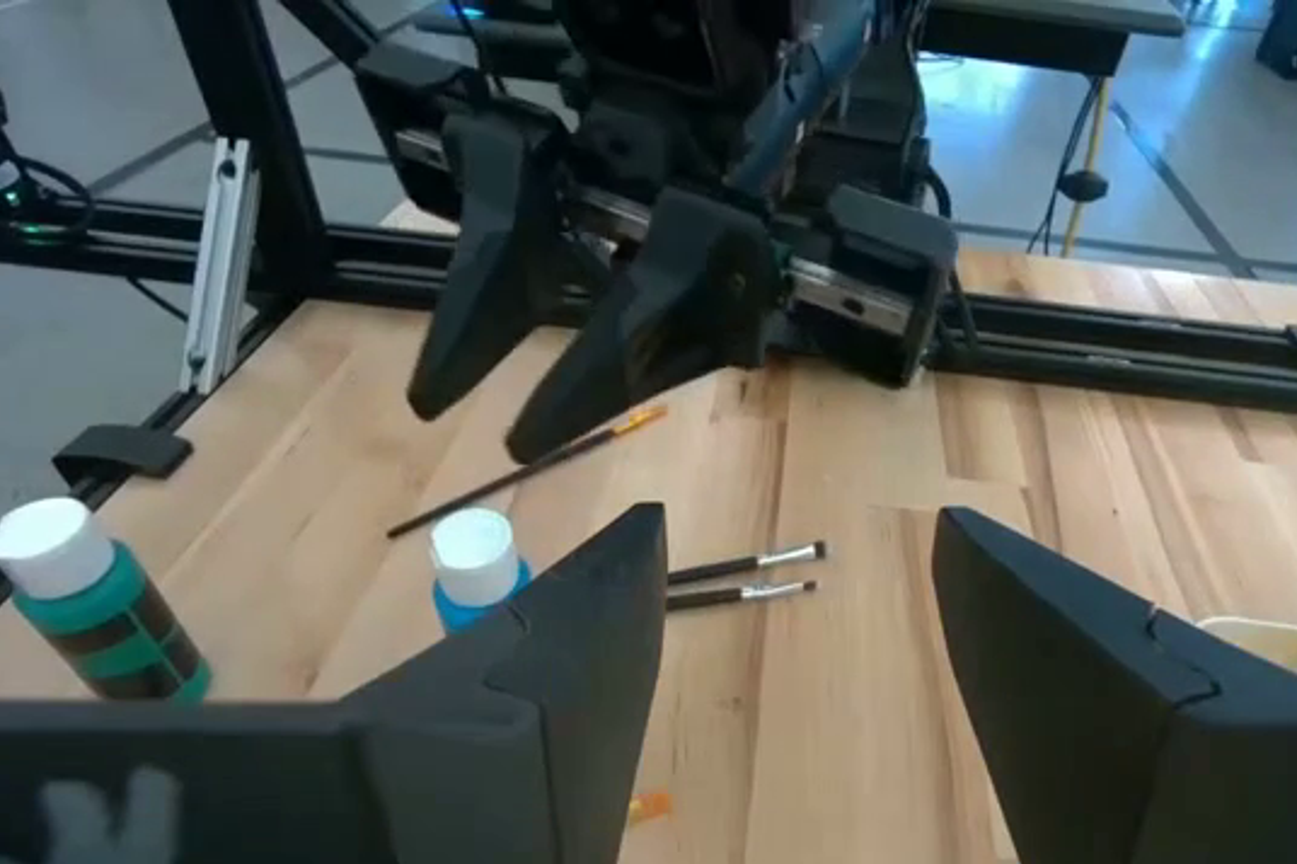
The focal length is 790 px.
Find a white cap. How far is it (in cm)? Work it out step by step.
Pixel: (49, 545)
Endpoints: (18, 509), (86, 585)
Apparent span = sqrt((86 - 18)**2 + (585 - 509)**2) = 102 px
Actual span ~ 3.2 cm
Depth = focal length * actual span / apparent span = 790 * 3.2 / 102 = 24.8 cm
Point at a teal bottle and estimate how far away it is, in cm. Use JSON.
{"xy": [85, 594], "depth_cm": 26.2}
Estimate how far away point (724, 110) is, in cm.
21.5
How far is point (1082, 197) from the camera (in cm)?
103.9
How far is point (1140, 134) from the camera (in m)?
3.390
